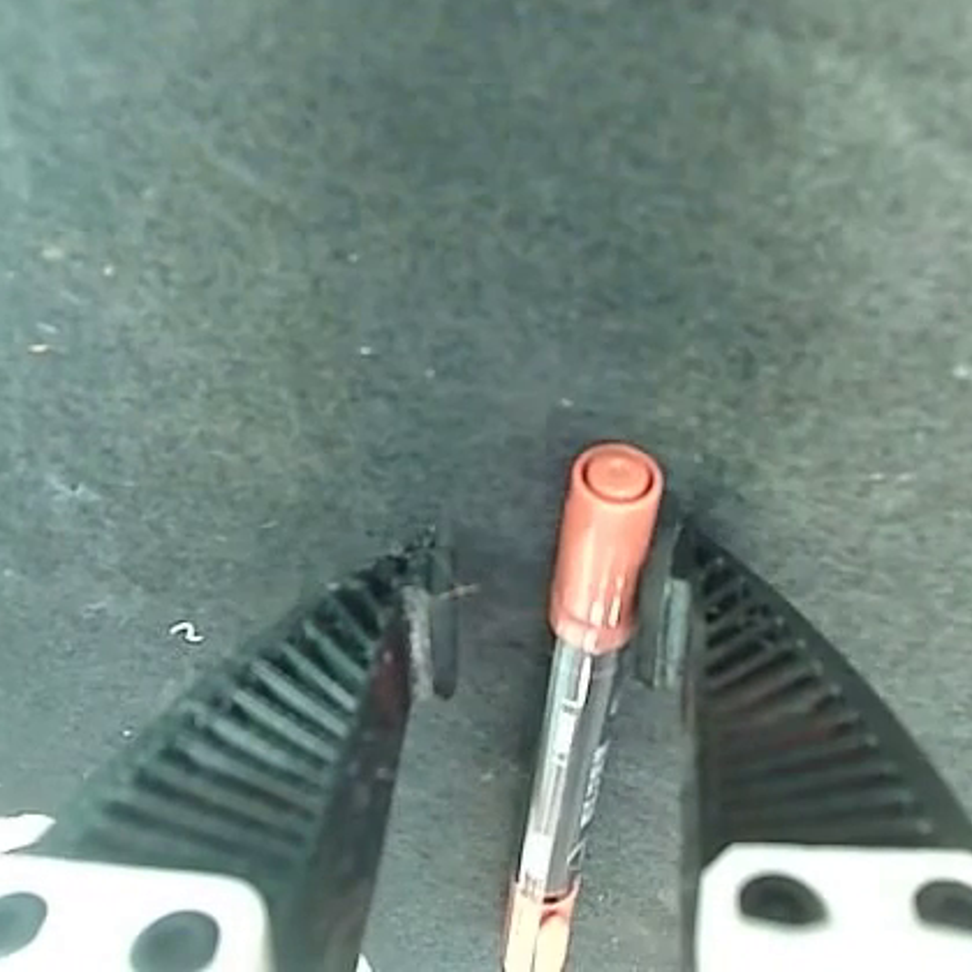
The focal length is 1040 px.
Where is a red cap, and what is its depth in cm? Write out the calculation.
Pixel: (602, 533)
Opposite edges: (558, 538), (646, 556)
Size in the image = √((646 - 558)² + (556 - 538)²) = 90 px
Physical size ≈ 1.1 cm
Depth = focal length × physical size / size in the image = 1040 × 1.1 / 90 = 12.7 cm
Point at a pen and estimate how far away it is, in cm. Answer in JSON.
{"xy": [568, 730], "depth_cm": 14.3}
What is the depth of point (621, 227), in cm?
10.0
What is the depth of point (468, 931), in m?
0.21
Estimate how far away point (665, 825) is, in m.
0.17
